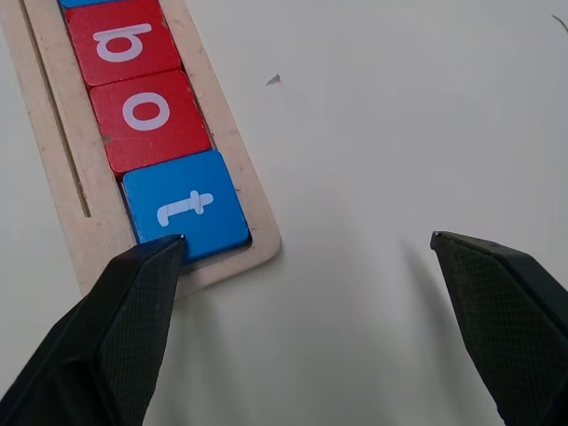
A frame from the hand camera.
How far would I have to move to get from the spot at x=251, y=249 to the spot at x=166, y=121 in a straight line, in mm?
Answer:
~48 millimeters
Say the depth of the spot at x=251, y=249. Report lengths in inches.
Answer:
4.4 inches or so.
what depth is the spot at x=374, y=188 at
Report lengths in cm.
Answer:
Approximately 13.2 centimeters.
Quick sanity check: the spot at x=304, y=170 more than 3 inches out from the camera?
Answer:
yes
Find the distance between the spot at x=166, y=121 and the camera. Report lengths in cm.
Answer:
The camera is 11.4 centimeters from the spot at x=166, y=121.
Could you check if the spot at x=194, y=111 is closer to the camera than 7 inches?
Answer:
yes
